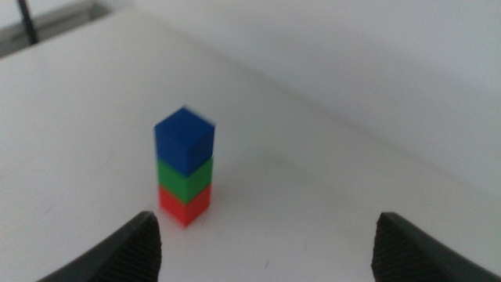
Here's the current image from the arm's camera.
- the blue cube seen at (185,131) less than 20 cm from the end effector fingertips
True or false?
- False
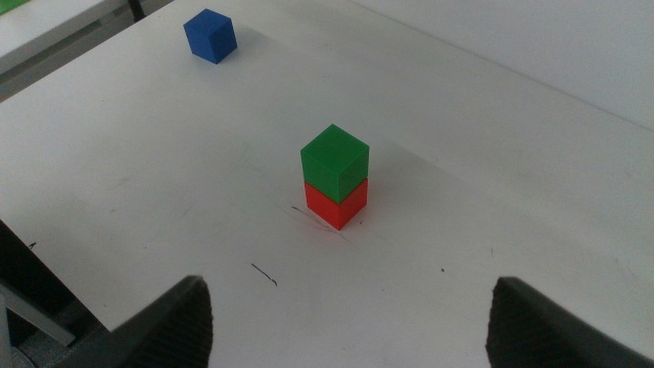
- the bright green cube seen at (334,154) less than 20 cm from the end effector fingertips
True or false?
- False
